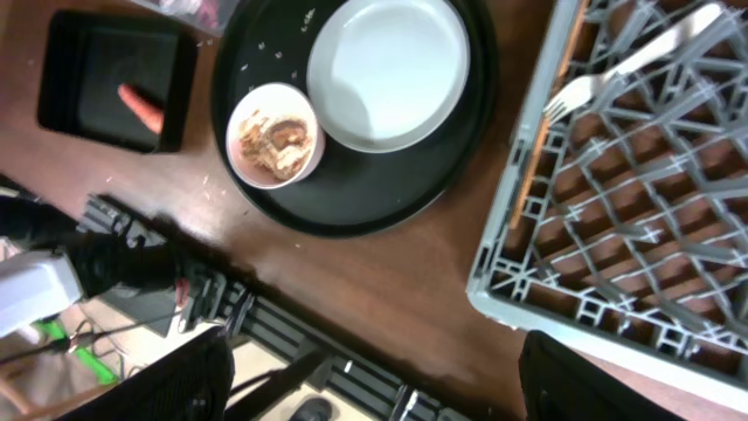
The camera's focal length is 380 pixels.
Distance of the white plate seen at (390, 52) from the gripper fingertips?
Roughly 404 millimetres.
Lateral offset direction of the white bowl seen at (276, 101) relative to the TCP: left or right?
Left.
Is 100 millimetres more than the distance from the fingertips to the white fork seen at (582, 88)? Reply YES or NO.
NO.
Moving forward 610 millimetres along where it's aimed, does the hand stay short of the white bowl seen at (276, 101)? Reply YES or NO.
NO.
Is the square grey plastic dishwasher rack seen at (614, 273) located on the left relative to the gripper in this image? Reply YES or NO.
NO.
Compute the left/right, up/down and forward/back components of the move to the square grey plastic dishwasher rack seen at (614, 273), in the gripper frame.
Right 229 millimetres, down 131 millimetres, forward 229 millimetres.
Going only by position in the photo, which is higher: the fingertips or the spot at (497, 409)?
The fingertips.
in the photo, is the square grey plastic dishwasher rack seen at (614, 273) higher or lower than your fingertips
Higher.
